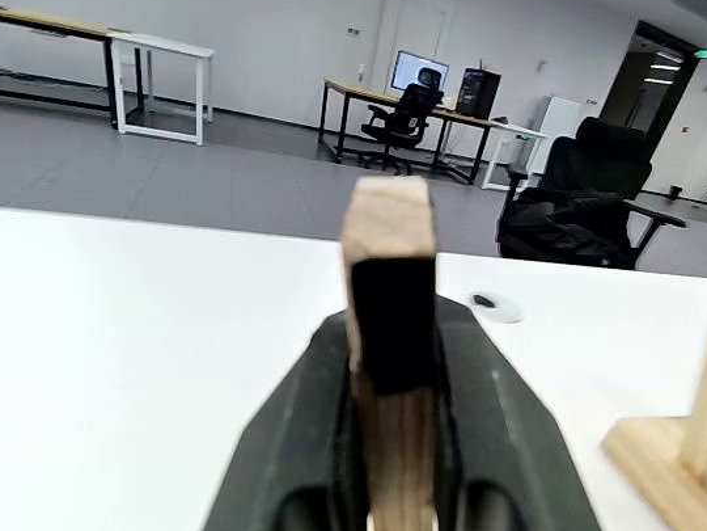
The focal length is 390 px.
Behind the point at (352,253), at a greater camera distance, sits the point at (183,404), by 19.0 cm.
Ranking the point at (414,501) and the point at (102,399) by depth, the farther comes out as the point at (102,399).
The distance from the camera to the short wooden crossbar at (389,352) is 6.2 cm.
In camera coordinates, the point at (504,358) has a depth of 7.0 cm.
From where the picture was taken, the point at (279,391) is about 6.7 cm away.
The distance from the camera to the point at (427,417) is 6.6 cm.
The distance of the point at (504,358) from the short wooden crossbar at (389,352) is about 2.4 cm.
